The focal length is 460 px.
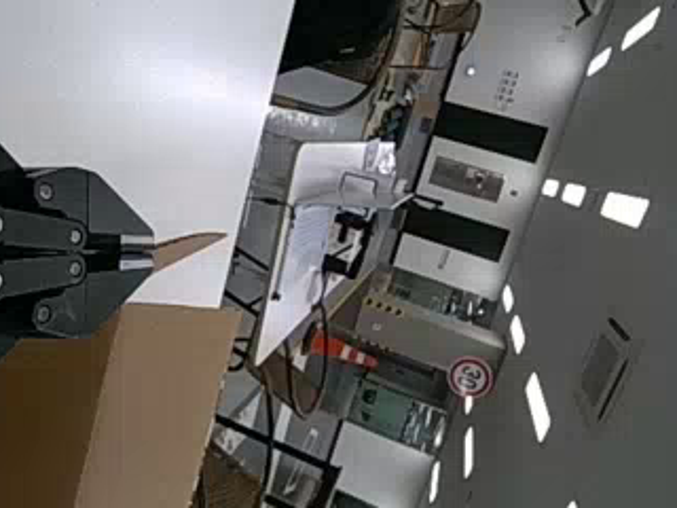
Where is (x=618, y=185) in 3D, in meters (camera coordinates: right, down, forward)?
(3.192, -0.784, 5.186)

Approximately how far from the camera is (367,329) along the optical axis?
8.443 metres

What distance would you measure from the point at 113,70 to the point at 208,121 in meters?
0.132

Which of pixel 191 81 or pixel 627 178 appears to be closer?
pixel 191 81

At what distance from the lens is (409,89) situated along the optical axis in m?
5.228

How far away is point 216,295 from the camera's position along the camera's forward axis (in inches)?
23.39

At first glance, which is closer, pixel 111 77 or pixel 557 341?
pixel 111 77

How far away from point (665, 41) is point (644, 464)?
485.1 centimetres

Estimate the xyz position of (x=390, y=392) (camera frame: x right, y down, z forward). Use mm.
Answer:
(1218, 3263, 10773)

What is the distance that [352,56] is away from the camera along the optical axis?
3.671 feet

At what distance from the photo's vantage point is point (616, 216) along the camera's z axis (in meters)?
4.896

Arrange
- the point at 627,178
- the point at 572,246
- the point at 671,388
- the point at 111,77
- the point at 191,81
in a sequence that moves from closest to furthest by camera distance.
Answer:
the point at 111,77 < the point at 191,81 < the point at 671,388 < the point at 627,178 < the point at 572,246

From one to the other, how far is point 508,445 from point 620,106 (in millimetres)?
4723

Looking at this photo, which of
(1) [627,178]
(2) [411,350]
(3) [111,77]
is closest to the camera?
(3) [111,77]

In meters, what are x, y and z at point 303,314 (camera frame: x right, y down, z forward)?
(-0.115, 0.200, 1.517)

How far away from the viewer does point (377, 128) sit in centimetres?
480.8

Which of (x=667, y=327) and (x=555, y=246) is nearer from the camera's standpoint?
(x=667, y=327)

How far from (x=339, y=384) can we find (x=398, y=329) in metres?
3.123

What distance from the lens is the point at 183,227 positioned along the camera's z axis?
479mm

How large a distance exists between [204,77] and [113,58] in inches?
4.33

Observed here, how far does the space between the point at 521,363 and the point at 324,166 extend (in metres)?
6.333

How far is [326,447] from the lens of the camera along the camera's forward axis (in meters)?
10.393

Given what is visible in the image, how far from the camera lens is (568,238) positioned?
6497mm
